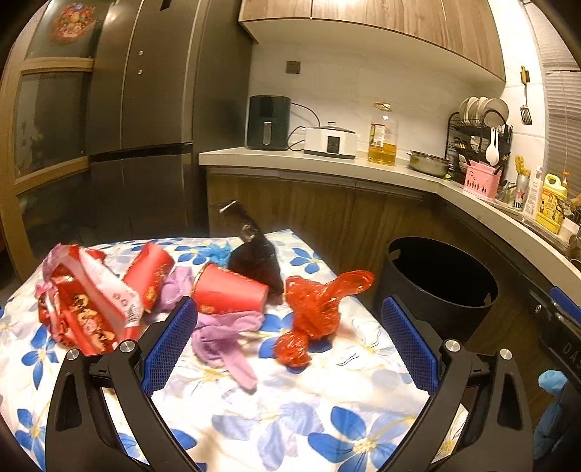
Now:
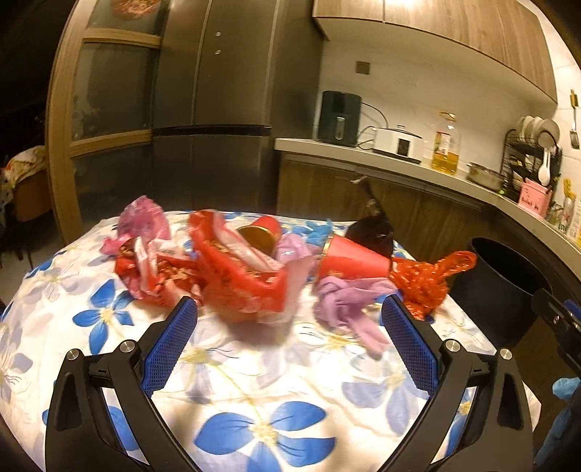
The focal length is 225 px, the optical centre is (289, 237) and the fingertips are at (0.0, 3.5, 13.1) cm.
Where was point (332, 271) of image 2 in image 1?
[204, 306]
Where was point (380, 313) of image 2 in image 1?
[260, 344]
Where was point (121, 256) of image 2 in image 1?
[40, 307]
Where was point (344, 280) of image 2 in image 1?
[212, 315]
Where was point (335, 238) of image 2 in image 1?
[208, 271]
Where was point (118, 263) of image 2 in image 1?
[40, 314]
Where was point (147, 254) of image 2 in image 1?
[54, 306]
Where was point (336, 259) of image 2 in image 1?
[205, 294]
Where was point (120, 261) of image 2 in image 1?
[40, 312]
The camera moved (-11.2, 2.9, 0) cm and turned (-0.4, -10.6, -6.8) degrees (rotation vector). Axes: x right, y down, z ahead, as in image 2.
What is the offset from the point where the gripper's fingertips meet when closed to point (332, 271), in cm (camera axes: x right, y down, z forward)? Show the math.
In image 1: (204, 306)
Lens distortion: too large to triangulate
Depth by eye ≈ 25.4 cm
Right of the camera ≈ 5.0 cm
Down from the camera ≈ 3.9 cm
Offset = (right, down, depth) − fingertips = (5.0, 3.9, 25.4) − (0.0, 3.5, 13.1) = (5.0, 0.4, 12.3) cm
Between the fingers? no
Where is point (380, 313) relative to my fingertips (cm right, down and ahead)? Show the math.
In image 1: (260, 344)
Lens distortion: too large to triangulate
Depth by eye ≈ 24.8 cm
Right of the camera ≈ 11.1 cm
Down from the camera ≈ 9.3 cm
Offset = (right, down, depth) − fingertips = (11.1, 9.3, 24.8) − (0.0, 3.5, 13.1) = (11.1, 5.8, 11.7) cm
Between the fingers? no
